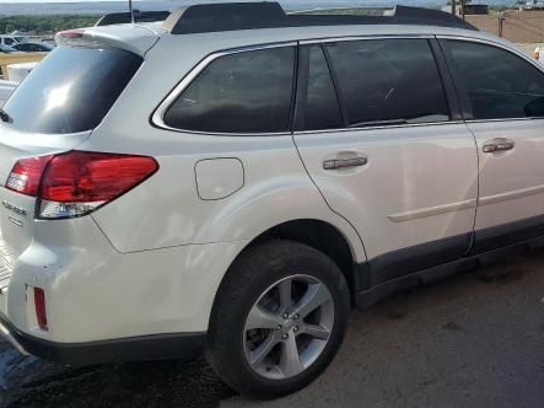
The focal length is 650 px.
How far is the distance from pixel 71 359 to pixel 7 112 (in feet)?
4.44

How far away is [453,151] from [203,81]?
1.43 m

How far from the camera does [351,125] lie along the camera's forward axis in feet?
10.2

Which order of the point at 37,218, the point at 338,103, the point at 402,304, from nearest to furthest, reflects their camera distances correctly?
the point at 37,218 → the point at 338,103 → the point at 402,304

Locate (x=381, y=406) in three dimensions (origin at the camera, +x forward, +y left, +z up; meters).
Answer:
(2.92, -0.50, -0.92)

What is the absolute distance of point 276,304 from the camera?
2.97 meters

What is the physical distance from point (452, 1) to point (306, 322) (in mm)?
28629

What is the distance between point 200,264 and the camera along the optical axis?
2.64 metres

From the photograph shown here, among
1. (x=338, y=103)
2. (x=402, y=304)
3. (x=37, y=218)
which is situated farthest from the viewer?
(x=402, y=304)

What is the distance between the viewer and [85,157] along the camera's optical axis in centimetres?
247

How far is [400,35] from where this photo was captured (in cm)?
342

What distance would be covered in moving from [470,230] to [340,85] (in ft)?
3.85

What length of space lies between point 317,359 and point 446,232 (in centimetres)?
103

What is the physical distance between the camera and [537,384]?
3.02 metres

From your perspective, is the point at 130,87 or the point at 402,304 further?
the point at 402,304

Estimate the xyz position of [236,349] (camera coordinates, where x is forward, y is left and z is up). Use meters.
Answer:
(2.79, 0.15, -0.63)

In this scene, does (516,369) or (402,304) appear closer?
(516,369)

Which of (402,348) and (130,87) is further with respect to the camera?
(402,348)

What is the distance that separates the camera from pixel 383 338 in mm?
3576

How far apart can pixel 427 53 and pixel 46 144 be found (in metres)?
2.04

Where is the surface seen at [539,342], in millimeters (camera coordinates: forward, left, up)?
(3430, -1455, -751)

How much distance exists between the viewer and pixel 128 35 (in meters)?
2.88

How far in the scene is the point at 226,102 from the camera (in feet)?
9.13
